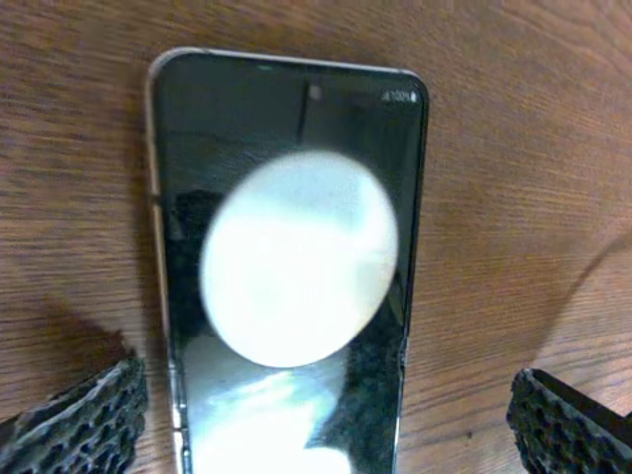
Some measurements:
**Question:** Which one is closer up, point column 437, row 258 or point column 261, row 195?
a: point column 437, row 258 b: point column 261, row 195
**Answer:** b

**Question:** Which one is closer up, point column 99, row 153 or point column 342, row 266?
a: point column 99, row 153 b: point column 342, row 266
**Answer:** a

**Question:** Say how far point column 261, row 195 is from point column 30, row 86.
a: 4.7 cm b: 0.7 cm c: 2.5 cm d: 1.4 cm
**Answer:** a

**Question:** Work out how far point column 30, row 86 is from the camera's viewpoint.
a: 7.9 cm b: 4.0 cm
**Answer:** a

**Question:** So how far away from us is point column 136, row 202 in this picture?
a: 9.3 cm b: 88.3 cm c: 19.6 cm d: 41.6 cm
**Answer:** a

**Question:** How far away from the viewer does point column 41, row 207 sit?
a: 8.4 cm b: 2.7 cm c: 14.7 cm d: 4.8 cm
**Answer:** a

